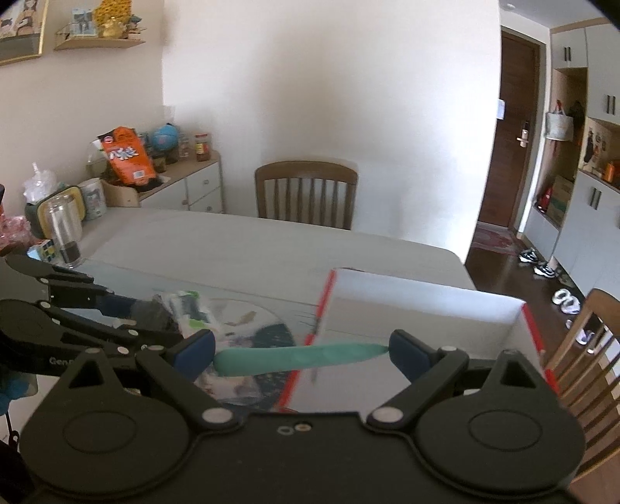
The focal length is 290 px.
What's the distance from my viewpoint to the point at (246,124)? approximately 1.201m
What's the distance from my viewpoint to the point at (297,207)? approximately 1.252m
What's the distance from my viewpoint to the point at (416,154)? approximately 1.023m
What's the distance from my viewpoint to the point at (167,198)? approximately 0.993m
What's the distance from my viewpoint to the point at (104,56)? approximately 0.755m
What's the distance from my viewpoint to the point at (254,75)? approximately 1.063m
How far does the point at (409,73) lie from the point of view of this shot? approximately 0.859m
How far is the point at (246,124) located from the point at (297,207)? approximately 0.465m
